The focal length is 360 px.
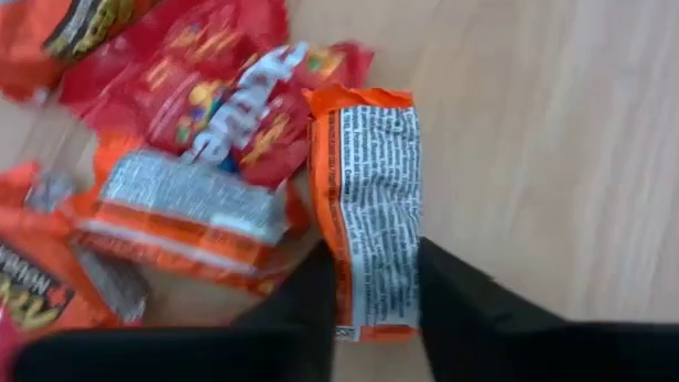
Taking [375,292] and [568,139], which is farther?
[568,139]

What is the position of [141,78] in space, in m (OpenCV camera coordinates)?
(-0.058, -0.033, 0.103)

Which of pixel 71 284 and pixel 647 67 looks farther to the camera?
pixel 647 67

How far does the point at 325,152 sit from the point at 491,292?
49mm

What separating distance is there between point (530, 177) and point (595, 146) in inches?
0.98

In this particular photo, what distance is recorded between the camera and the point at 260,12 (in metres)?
0.11

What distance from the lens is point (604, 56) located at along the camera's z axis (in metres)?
0.12

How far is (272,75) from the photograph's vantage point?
0.10 meters

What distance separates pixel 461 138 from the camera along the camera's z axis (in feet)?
0.38

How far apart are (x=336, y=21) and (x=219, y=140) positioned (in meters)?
0.06

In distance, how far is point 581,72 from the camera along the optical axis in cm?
12.0

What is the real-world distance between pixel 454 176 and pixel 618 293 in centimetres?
6.0

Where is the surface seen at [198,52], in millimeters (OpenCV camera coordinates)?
(-41, -41, 105)

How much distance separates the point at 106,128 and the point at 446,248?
0.11 metres

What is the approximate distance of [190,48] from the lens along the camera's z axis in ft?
0.34

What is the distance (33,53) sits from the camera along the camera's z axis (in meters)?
0.11

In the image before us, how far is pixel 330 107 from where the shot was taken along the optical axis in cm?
9.5

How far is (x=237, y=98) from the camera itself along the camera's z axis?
100 mm

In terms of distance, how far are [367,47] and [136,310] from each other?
10.7 cm

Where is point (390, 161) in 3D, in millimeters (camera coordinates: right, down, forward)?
(13, -8, 90)

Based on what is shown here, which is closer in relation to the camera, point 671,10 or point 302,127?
point 302,127
